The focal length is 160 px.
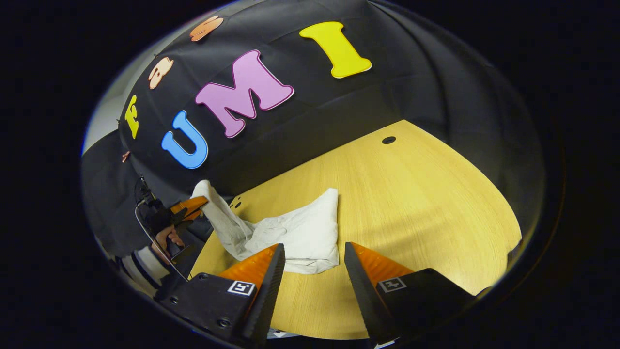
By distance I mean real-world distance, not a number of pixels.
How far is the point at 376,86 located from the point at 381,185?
49.2 cm

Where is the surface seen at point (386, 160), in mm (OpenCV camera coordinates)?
(239, -64, 445)

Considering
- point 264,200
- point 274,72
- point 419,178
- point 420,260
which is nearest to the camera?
point 420,260

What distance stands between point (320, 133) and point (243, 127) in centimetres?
36.6

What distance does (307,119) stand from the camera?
0.627 m

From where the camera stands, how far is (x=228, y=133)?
65.5 centimetres

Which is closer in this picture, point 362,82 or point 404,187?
point 404,187

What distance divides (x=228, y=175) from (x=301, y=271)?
0.746 m

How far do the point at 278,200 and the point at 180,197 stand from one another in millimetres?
818

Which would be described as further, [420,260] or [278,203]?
[278,203]

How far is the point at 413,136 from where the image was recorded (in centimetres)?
45.1

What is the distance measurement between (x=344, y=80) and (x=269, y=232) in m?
0.692

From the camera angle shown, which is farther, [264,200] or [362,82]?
[264,200]

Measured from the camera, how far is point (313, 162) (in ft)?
2.472

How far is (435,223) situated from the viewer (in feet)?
0.670

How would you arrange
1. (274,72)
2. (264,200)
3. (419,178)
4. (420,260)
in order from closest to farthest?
(420,260) < (419,178) < (274,72) < (264,200)

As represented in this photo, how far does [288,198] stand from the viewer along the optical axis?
601 mm

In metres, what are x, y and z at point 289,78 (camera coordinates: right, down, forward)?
(-0.086, -0.460, 0.505)

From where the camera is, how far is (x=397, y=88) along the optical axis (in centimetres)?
49.0

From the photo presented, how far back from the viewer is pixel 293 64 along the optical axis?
1.517 ft

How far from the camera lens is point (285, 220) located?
0.453 m

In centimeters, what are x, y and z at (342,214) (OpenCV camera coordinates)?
(8.0, 10.4, 37.9)

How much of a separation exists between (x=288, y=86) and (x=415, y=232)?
2.243 ft
